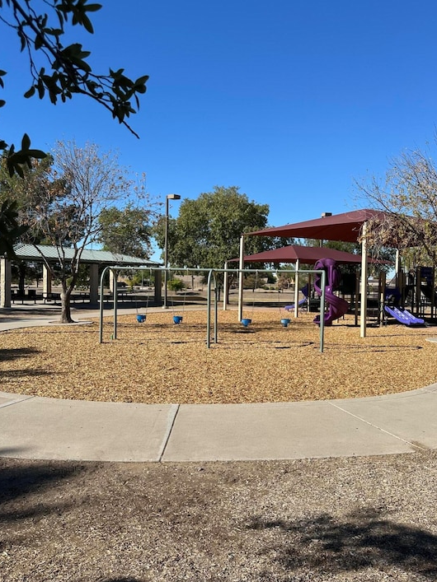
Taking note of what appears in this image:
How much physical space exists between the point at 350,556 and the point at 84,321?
58.3 feet

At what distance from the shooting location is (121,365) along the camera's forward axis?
968 centimetres

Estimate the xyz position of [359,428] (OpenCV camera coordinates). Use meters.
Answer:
(1.58, 1.55, 5.63)

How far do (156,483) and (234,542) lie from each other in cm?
108

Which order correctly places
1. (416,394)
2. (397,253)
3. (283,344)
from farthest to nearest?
(397,253) > (283,344) > (416,394)

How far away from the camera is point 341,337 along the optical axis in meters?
16.0

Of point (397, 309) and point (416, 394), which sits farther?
point (397, 309)

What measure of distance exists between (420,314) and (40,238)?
58.9ft

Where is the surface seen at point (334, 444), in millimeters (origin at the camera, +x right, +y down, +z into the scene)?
(1167, 1553, 5048)

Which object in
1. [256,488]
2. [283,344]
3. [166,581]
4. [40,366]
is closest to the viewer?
[166,581]

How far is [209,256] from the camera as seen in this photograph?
1451 inches

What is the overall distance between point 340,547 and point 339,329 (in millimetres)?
15866

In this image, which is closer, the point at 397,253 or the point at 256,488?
the point at 256,488

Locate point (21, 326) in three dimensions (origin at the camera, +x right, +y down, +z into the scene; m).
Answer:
(-6.71, 1.21, 17.35)

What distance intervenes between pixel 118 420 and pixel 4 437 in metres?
1.22

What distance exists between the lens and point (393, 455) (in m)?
4.77

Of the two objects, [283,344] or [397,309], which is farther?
[397,309]

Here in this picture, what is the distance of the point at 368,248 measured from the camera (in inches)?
648

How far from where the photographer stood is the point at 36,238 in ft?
66.6

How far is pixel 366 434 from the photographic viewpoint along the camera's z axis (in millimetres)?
5423

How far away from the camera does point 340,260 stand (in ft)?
83.7

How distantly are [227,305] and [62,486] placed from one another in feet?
93.6

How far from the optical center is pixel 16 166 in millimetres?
1818
